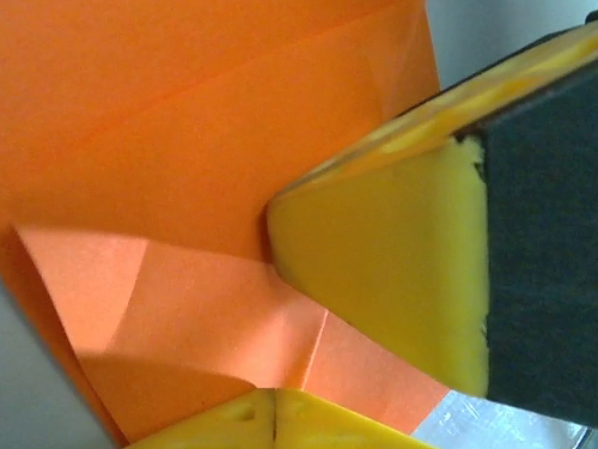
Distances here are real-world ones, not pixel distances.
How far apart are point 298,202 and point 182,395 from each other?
3.9 cm

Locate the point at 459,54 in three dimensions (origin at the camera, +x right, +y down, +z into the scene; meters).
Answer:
(0.038, -0.040, 0.116)

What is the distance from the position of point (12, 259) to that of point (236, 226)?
0.035 meters

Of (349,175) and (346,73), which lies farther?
(346,73)

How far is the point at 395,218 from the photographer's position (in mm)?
61

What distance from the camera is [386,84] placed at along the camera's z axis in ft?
0.328

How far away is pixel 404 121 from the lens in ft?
0.283

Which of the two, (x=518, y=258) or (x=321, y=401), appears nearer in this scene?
(x=518, y=258)

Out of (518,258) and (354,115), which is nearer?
(518,258)

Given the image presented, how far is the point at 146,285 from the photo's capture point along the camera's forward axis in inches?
2.82

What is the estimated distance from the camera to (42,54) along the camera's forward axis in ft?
0.193

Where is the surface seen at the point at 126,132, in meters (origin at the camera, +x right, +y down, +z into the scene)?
(-0.025, -0.013, 0.067)

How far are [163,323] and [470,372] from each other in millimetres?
46

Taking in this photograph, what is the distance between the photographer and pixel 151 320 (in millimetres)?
73

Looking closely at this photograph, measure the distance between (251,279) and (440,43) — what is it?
0.070m

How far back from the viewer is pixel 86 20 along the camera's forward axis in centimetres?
6.2

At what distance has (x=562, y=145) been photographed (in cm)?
5.2

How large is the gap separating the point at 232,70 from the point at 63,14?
26 millimetres

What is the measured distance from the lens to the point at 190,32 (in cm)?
7.2

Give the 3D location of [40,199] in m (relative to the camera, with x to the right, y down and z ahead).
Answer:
(-0.035, -0.003, 0.061)

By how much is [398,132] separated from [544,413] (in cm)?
4.6
